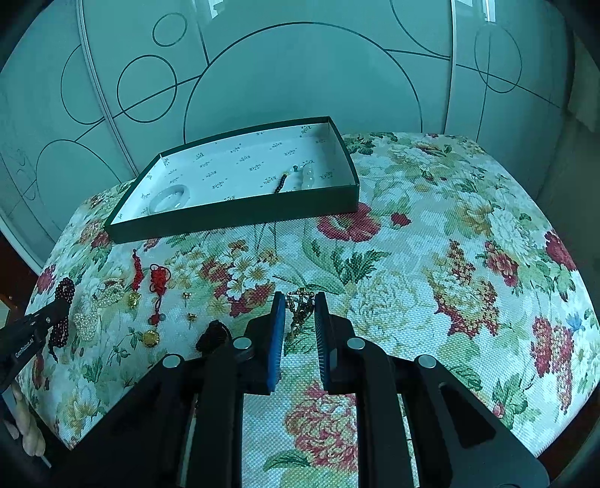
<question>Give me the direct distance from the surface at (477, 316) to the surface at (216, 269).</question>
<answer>approx. 23.6 cm</answer>
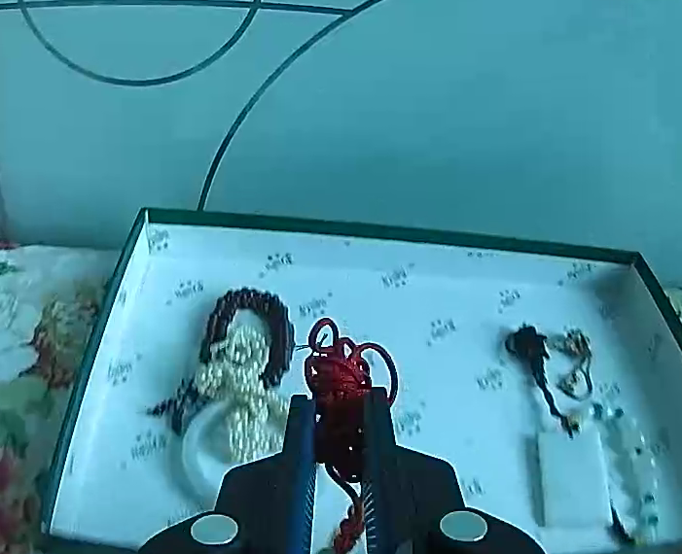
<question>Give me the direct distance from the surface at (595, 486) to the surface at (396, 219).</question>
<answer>approx. 22.3 cm</answer>
